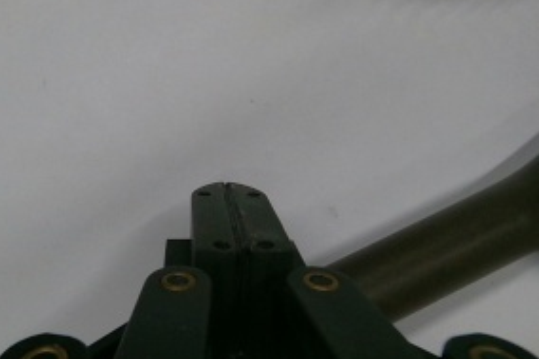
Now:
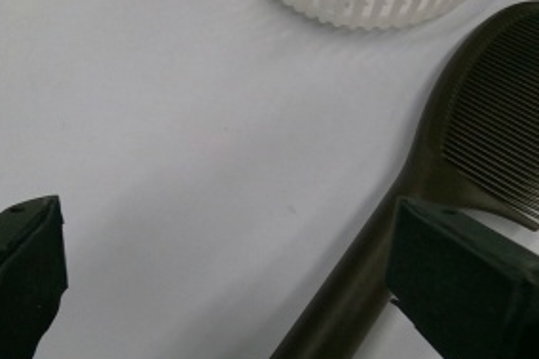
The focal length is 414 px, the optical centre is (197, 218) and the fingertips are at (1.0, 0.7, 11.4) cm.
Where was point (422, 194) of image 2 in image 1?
[528, 216]
